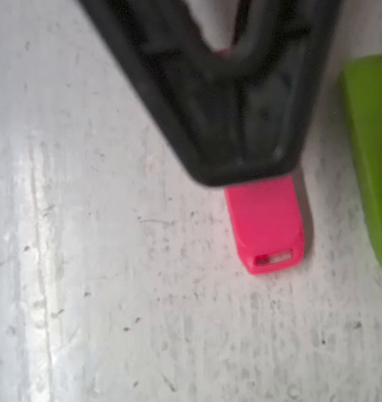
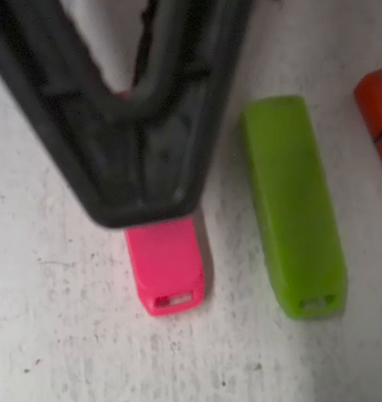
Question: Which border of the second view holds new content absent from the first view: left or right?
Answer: right

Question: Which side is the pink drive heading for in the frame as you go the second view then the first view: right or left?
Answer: right

